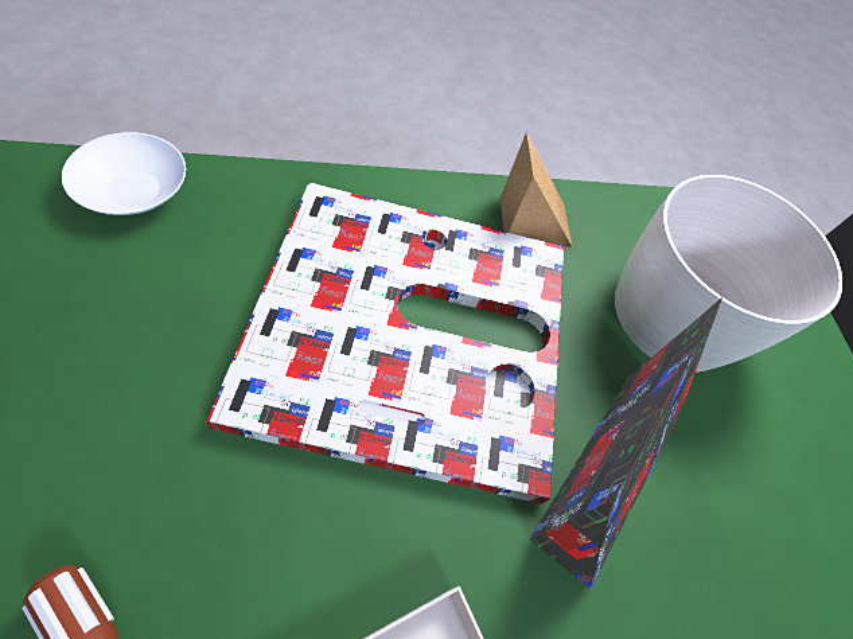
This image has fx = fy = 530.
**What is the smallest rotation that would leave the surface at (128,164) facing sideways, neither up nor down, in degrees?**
~59°

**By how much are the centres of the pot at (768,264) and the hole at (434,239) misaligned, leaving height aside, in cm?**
~20.3 cm

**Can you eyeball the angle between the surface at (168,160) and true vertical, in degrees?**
~49°

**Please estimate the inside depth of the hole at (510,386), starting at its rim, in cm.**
~0.9 cm

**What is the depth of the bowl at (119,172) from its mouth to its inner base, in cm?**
~1.8 cm

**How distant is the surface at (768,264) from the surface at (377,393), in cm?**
~31.2 cm

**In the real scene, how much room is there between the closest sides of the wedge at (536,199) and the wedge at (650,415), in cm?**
~12.2 cm

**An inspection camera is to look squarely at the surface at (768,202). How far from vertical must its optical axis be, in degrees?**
~89°

